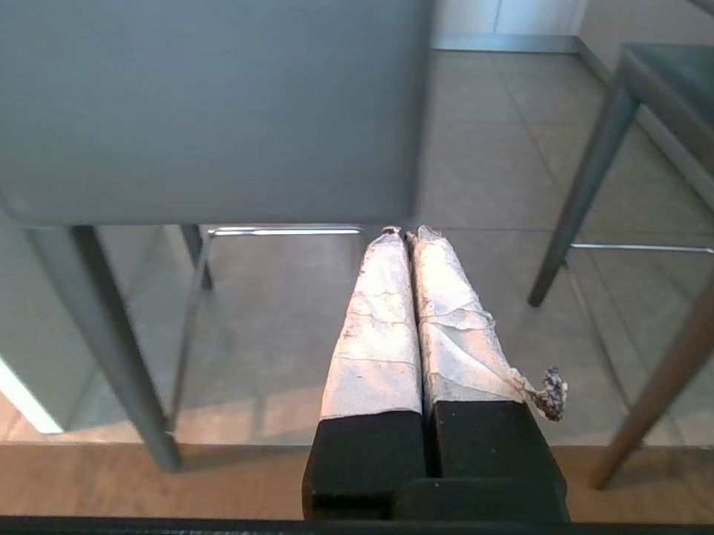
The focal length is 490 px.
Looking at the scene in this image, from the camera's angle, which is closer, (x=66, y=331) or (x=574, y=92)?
(x=66, y=331)

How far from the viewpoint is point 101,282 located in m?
0.522

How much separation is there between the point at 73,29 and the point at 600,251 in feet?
3.984

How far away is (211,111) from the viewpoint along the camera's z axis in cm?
36.4

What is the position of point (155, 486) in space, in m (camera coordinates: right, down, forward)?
(-0.333, 0.362, 0.790)

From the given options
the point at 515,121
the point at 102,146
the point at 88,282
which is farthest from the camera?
the point at 515,121

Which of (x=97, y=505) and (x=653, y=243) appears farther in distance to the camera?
(x=653, y=243)

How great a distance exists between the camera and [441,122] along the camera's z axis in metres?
1.694

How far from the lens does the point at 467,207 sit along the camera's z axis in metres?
1.354

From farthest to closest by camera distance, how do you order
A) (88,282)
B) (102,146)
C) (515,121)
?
(515,121) → (88,282) → (102,146)

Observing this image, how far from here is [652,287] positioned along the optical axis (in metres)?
1.128

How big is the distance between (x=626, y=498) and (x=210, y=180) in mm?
825

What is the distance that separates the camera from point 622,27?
1.733m

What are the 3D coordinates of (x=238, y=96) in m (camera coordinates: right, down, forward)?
(-0.087, -0.126, 0.356)

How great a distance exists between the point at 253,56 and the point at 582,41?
2.172m

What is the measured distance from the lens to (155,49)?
330mm

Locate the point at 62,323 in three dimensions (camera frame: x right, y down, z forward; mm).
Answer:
(-515, 99, 844)

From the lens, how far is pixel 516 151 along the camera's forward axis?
156.3 cm

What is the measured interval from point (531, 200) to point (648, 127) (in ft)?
1.943

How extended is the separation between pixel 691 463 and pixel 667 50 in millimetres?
690

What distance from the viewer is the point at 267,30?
32.3 centimetres

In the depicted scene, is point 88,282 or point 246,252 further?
point 246,252

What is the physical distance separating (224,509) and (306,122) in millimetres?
662
